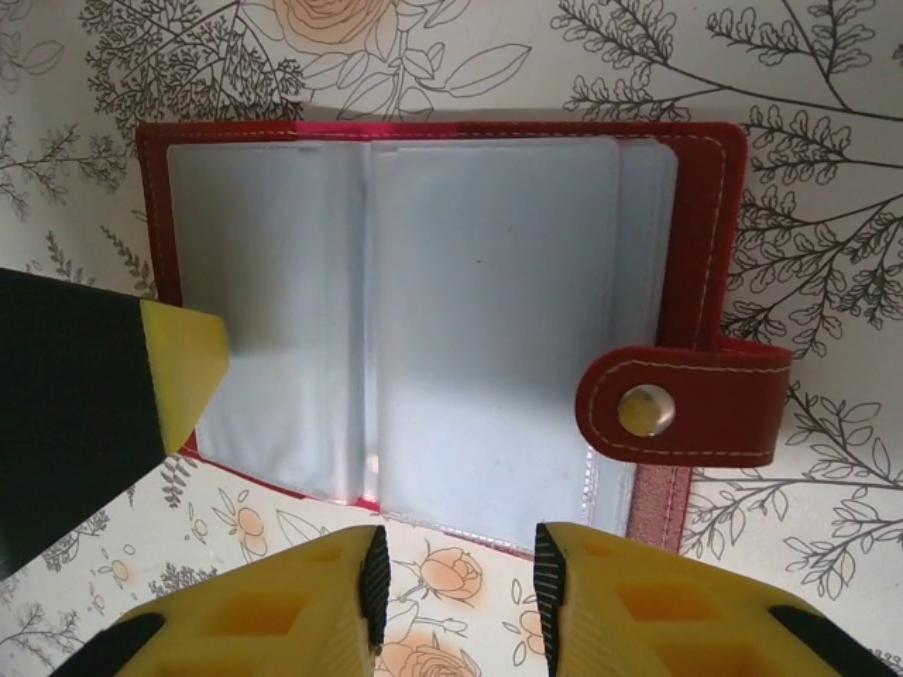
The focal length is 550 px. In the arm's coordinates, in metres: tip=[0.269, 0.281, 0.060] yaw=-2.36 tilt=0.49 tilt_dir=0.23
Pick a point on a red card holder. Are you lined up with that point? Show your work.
Red card holder: at (725, 384)
Where the gripper would land: (526, 465)
Error right in the image: about 0.040 m
Error up in the image: about 0.026 m
Image right, in the arm's axes = (cos(yaw), sin(yaw)) = (cos(-2.36), sin(-2.36)) = (-0.710, -0.704)
Image up, in the arm's axes = (-sin(yaw), cos(yaw)) = (0.704, -0.710)
Move = error right * image right + error up * image up = 0.040 * (-0.710, -0.704) + 0.026 * (0.704, -0.710) = (-0.010, -0.047) m
New position = tip + move = (0.269, 0.281) + (-0.010, -0.047) = (0.259, 0.234) m
Length of the move = sqrt((-0.010)^2 + (-0.047)^2) = 0.048 m
Lined up (within 0.02 m)? 0.048 >= 0.02, so no
